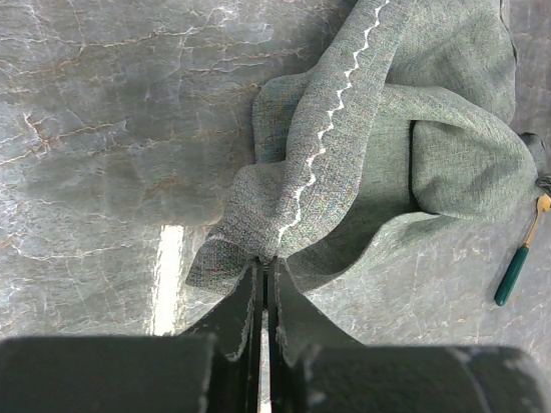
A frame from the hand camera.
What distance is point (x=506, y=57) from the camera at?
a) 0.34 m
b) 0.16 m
a

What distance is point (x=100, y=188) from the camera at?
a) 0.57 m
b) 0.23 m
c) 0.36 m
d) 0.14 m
b

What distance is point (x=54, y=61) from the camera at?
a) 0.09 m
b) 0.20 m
b

